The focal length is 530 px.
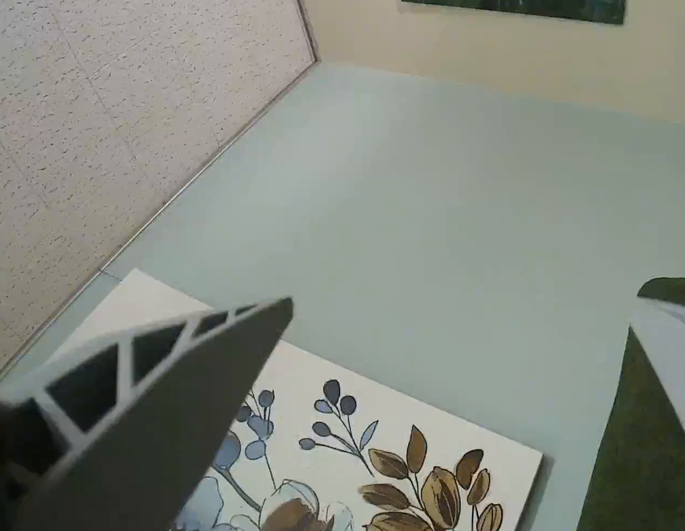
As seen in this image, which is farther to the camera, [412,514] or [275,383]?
[275,383]

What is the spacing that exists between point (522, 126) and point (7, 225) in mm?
1590

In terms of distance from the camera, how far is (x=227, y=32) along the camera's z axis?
6.161 ft

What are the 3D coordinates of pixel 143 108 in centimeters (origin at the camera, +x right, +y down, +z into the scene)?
(-65.4, -48.7, 172.8)

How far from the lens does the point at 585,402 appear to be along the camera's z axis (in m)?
1.116

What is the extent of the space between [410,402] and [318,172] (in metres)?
0.883

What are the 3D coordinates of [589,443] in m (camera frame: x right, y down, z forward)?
(0.499, 0.386, 1.065)

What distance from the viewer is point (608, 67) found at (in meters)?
1.534

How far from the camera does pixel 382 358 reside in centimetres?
130.6

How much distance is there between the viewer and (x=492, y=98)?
1833mm

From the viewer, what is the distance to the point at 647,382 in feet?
2.508

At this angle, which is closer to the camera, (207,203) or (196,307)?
(196,307)

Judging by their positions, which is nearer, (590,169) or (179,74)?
(590,169)

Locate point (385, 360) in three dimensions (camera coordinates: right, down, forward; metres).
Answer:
(0.099, 0.232, 1.301)

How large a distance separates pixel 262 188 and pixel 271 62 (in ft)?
2.005

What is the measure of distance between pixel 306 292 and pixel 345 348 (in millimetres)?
215

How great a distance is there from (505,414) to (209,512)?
2.119 ft

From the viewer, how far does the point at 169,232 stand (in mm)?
1780

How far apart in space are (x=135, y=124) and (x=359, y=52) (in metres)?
0.928

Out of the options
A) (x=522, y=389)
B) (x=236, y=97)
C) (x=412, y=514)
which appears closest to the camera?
(x=412, y=514)

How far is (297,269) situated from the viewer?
154.4 cm

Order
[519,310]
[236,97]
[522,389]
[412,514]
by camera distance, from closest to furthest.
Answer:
[412,514] < [522,389] < [519,310] < [236,97]

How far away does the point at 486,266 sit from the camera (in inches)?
54.89
